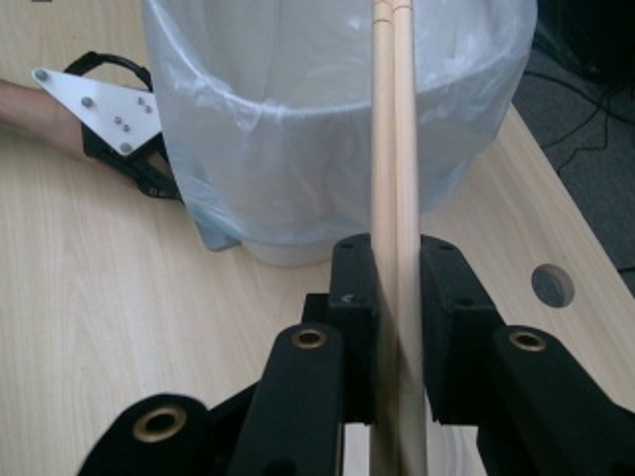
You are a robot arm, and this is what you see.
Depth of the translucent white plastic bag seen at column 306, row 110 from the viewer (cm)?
19.9 centimetres
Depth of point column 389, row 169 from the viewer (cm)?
10.7 centimetres
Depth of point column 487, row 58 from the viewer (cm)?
23.1 centimetres
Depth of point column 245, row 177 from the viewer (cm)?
23.4 centimetres
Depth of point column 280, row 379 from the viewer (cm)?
6.1 centimetres
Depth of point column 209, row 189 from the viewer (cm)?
31.5 centimetres
